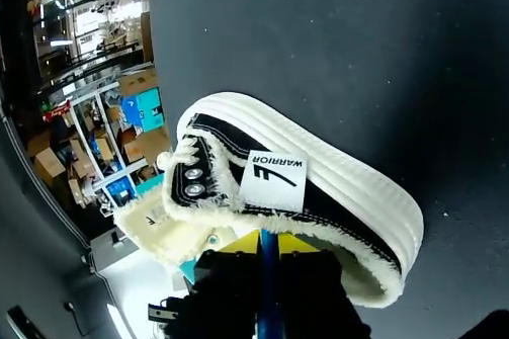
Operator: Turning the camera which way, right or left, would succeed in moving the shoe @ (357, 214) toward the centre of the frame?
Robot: Right
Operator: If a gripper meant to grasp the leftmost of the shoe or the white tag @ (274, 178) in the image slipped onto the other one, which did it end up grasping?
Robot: The shoe
